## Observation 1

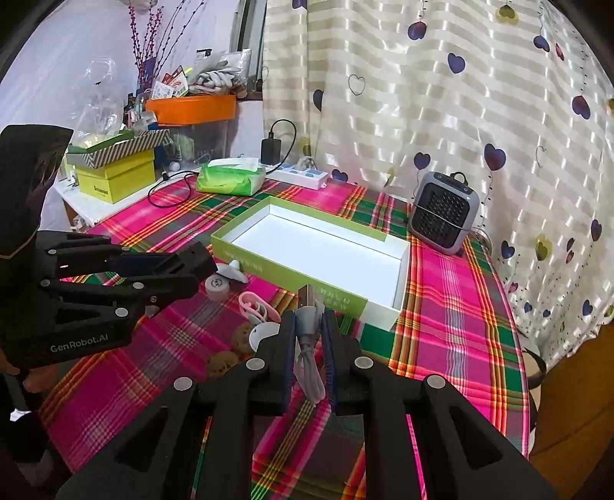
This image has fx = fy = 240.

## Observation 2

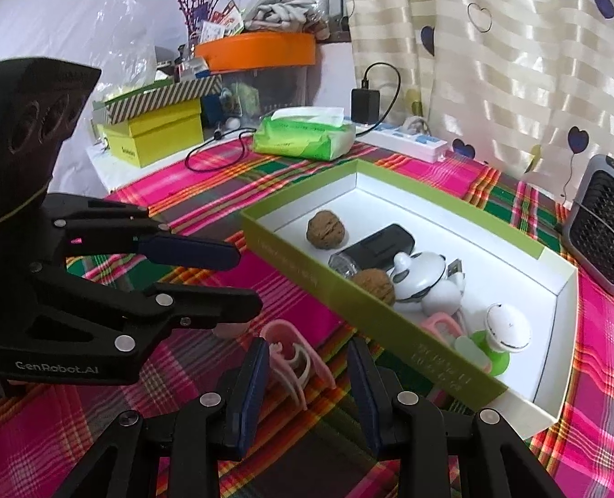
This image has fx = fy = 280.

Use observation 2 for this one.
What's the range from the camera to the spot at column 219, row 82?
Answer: 448 millimetres
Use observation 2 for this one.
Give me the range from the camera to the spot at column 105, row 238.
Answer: 123 millimetres
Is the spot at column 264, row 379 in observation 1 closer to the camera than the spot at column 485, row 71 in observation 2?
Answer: yes
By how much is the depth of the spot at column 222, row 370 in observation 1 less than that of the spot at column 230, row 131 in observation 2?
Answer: 380 millimetres
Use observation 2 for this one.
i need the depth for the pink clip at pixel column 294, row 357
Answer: 137 millimetres
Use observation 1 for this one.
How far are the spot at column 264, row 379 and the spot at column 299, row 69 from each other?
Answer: 626 millimetres
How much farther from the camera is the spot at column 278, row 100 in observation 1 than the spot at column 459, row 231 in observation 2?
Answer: 301 millimetres
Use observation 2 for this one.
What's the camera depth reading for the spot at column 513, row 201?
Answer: 308 millimetres
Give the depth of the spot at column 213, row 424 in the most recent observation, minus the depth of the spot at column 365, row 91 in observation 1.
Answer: -368 millimetres
